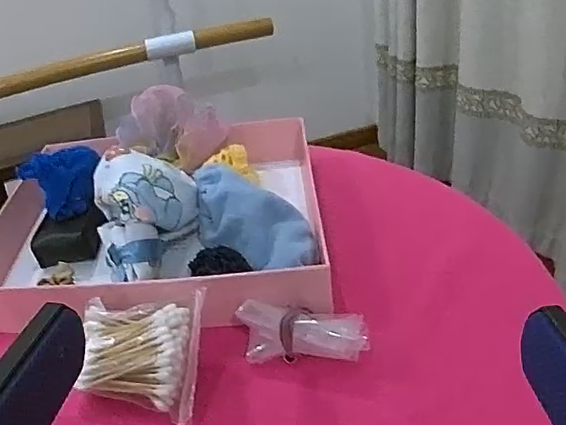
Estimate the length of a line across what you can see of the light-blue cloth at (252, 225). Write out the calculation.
True size: about 5.8 cm
Edges: (237, 252), (272, 191)
Size in pixels = sqrt((272 - 237)^2 + (252 - 191)^2) = 70 px
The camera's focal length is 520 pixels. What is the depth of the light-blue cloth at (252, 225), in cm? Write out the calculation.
Distance = focal length * true size / size in pixels = 520 * 5.8 / 70 = 43.1 cm
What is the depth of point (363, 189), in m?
0.51
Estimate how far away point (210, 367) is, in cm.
32.8
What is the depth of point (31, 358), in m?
0.09
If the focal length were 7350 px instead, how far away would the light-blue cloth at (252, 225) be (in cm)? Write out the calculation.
Distance = focal length * true size / size in pixels = 7350 * 5.8 / 70 = 609.0 cm
